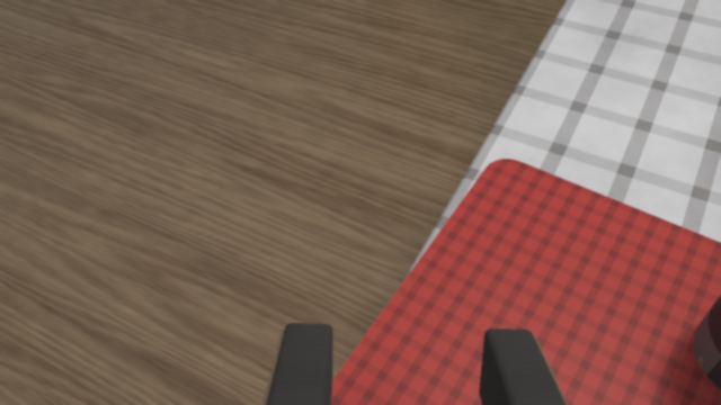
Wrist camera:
Q1. Sideways adjustment for the spot at (x=659, y=358)? Answer in centimetres. Format: JSON Use signs: + is left.
A1. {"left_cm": -14.7}

Q2. whats the distance gripper tips -> the spot at (x=683, y=141)
Answer in centimetres. Format: JSON
A2. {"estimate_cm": 37.5}

Q3. How far would my fingertips travel in a straight line to get to the spot at (x=545, y=333)? Answer in centimetres. Format: JSON
A3. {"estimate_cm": 23.8}

Q4. What advance is still needed to bring the fingertips level with the spot at (x=659, y=358)? Answer in centimetres. Format: JSON
A4. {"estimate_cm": 17.8}

